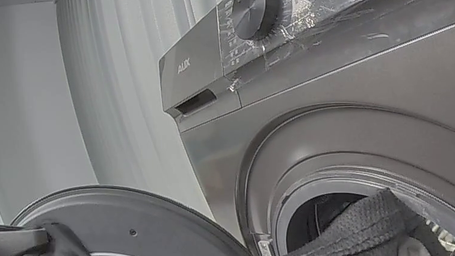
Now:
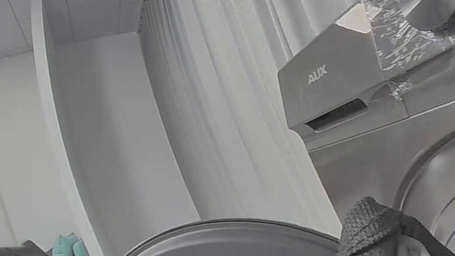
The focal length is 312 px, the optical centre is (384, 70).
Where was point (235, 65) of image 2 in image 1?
[146, 47]
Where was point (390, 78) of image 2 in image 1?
[226, 74]
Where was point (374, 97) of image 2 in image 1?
[218, 88]
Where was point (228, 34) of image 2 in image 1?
[141, 14]
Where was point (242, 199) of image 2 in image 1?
[147, 184]
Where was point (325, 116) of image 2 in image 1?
[188, 102]
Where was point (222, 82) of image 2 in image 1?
[132, 62]
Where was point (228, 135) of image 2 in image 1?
[135, 118]
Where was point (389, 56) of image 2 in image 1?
[227, 56]
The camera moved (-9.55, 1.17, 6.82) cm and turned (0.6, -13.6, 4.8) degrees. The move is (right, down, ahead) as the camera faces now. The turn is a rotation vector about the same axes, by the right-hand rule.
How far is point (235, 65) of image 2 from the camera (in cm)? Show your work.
In image 1: (146, 47)
Lens distortion: too large to triangulate
Depth by eye ≈ 162.6 cm
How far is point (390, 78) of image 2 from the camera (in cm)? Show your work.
In image 1: (226, 74)
Lens distortion: too large to triangulate
Depth by eye ≈ 27.9 cm
